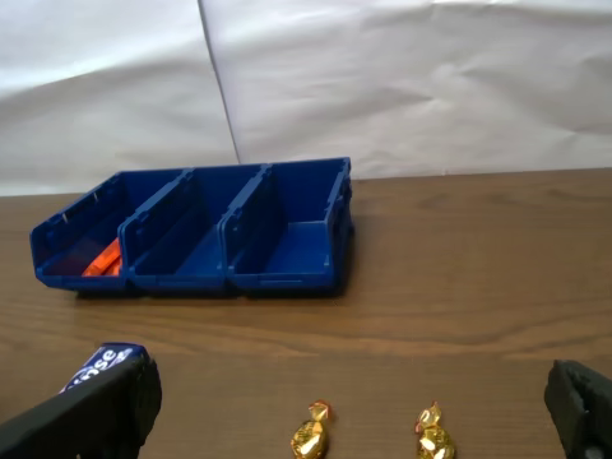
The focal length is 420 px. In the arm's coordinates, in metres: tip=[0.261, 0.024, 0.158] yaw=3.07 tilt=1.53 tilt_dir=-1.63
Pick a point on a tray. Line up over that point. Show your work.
Tray: at (286, 260)
Going straight down, the gripper lands: below the picture
Offset right in the picture ≈ -0.102 m
Offset up in the picture ≈ 0.296 m
Picture right, in the arm's axes = (cos(yaw), sin(yaw)) = (cos(3.07), sin(3.07)) = (-0.997, 0.072)
Picture up, in the arm's axes = (-sin(yaw), cos(yaw)) = (-0.072, -0.997)
Move = offset right · picture right + offset up · picture up = -0.102 · (-0.997, 0.072) + 0.296 · (-0.072, -0.997) = (0.080, -0.302) m
Goal = tip + move = (0.261, 0.024) + (0.080, -0.302) = (0.341, -0.278) m
Length of the move = √(0.080² + (-0.302)²) = 0.312 m
Lined up to begin with (within 0.02 m)? 0.312 ≥ 0.02, so no
